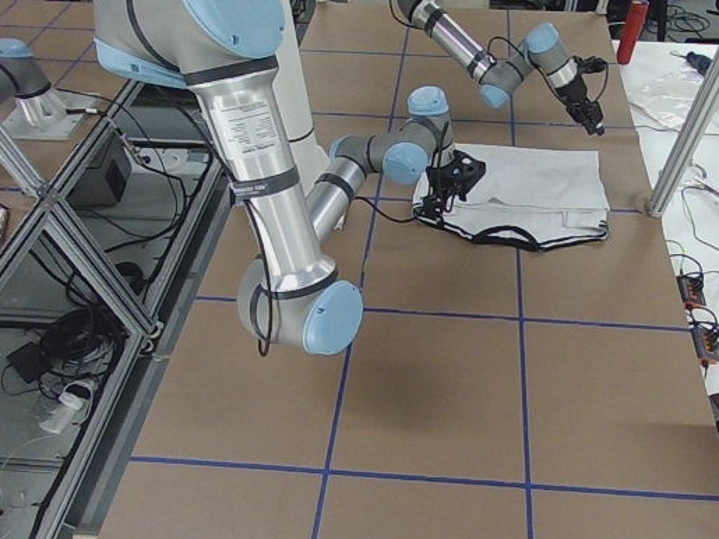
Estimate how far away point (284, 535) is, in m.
0.95
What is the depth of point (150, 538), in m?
0.95
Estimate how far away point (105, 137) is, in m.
1.79
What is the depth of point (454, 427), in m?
1.07
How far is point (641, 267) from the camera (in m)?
1.33
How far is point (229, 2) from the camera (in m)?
0.56
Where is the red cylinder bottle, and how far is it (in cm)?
(635, 20), 197.0 cm
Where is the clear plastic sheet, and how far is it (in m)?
(669, 94), 1.970 m
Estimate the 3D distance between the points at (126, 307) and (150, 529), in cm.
129.4
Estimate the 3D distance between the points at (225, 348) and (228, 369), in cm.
5.9
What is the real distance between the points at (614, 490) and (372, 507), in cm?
47.1
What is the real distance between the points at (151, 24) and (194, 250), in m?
2.07
